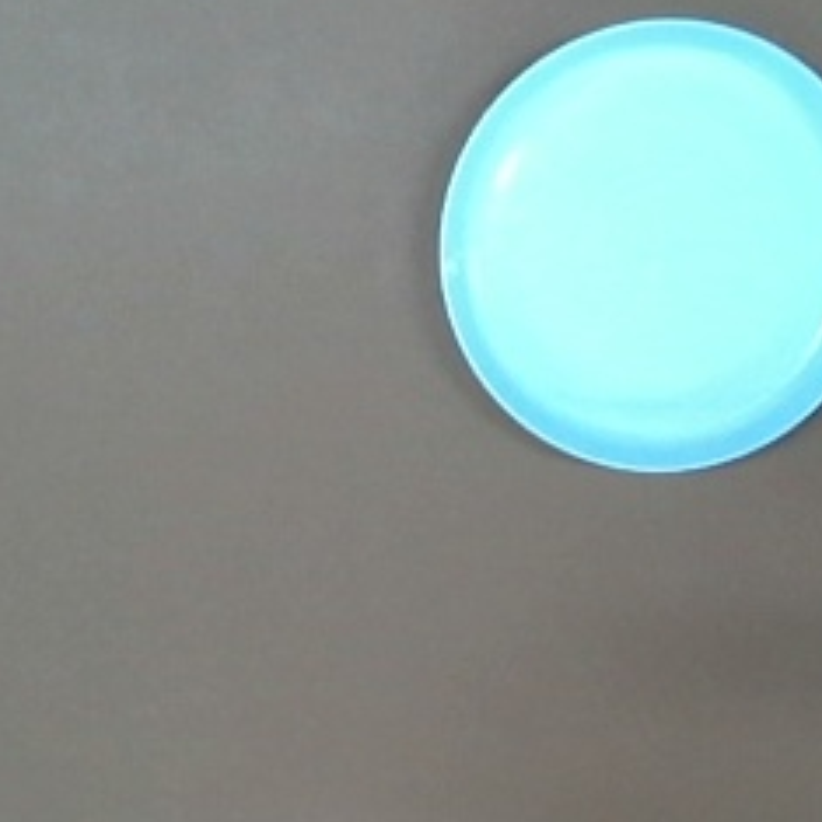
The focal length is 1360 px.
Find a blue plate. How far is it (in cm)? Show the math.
Position in the image: (666, 208)
Opposite edges: (664, 22), (664, 470)
Span in the image = 470 - 22 = 448 px
Physical span ≈ 18.5 cm
Distance from the camera = focal length * physical span / span in the image = 1360 * 18.5 / 448 = 56.2 cm
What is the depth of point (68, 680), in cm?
64.6
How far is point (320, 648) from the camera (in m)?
0.633
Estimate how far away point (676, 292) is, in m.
0.581
